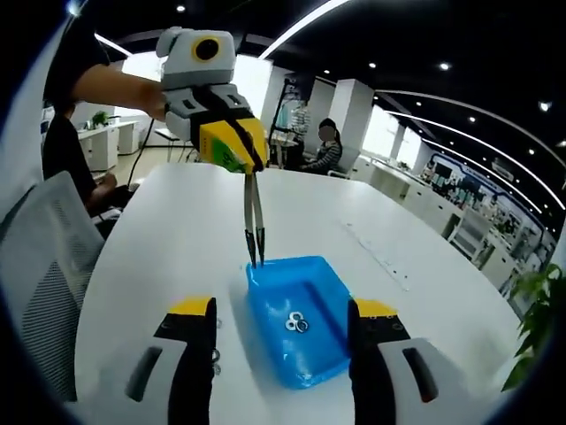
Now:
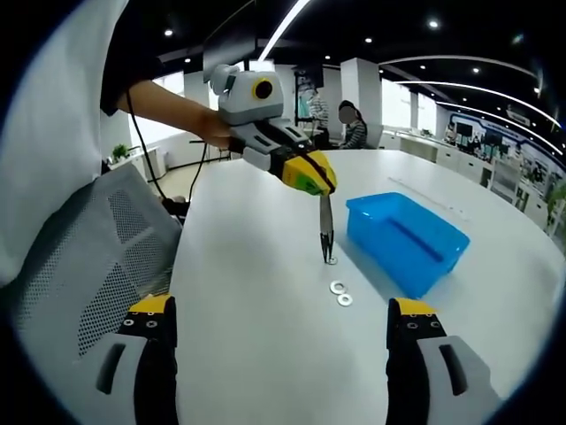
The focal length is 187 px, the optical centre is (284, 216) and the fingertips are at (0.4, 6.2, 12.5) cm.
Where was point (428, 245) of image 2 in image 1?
[337, 324]
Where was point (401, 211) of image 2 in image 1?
[319, 277]
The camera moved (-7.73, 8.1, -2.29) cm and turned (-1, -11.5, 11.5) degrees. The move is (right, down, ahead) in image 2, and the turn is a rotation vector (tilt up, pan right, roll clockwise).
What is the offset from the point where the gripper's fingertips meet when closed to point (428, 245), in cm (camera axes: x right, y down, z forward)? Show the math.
In image 1: (337, 324)
Lens distortion: too large to triangulate
Depth: about 22.3 cm
Right of the camera: about 22.3 cm
Down from the camera: about 4.6 cm
Offset = (right, down, depth) - fingertips = (22.3, 4.6, 22.3) - (0.4, 6.2, 12.5) = (21.9, -1.6, 9.8) cm
If I closed now, would that point be between the fingertips? no
